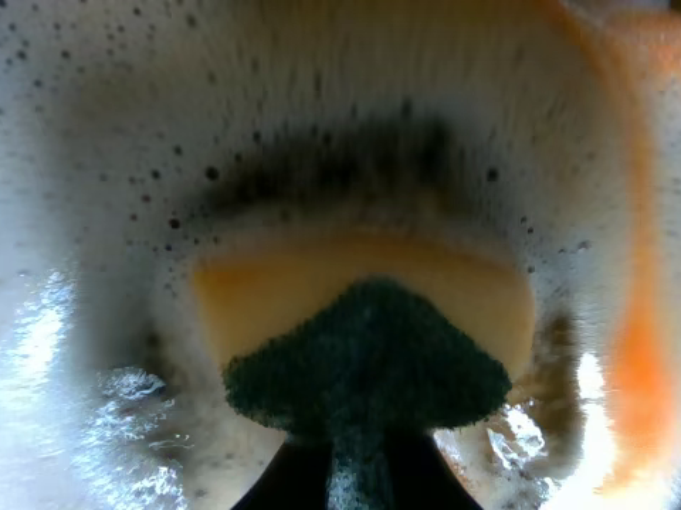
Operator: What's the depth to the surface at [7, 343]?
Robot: 84 mm.
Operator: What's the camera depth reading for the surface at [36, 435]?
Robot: 91 mm.
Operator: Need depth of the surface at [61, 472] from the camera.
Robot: 96 mm.
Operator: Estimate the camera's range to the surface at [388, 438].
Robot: 77 mm.
